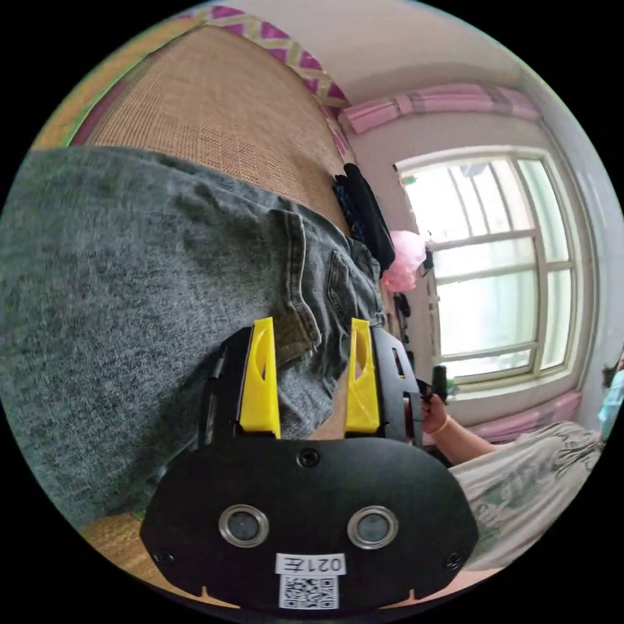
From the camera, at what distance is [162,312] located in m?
0.09

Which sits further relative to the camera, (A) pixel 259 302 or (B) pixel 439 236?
(B) pixel 439 236

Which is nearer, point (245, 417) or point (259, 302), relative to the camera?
point (245, 417)

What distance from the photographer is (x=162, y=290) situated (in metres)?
0.09

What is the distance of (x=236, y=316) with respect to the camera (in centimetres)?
13.8

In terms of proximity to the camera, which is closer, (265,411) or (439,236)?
(265,411)

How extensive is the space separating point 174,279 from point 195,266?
0.064 ft

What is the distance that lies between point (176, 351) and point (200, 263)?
0.215ft

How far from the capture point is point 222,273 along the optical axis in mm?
133

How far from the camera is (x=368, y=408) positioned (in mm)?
68

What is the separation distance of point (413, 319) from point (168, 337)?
5.043 feet

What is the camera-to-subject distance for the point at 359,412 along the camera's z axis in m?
0.07

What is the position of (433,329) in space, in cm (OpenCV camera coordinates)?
(97.5, 9.0, 131.4)

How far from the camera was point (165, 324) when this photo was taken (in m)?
0.09

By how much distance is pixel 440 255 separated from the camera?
3.936 feet

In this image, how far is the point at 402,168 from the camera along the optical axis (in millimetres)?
1086

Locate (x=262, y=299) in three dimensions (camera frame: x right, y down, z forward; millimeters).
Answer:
(-47, -17, 164)

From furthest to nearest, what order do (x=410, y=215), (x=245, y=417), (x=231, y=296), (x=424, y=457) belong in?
(x=410, y=215), (x=231, y=296), (x=245, y=417), (x=424, y=457)

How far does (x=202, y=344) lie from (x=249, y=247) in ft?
0.32

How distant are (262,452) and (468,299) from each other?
1708 millimetres

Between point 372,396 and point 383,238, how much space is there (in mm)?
495

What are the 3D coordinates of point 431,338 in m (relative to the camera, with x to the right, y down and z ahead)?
(0.967, 0.166, 1.327)

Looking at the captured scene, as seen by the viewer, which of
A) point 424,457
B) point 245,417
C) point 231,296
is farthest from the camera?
point 231,296
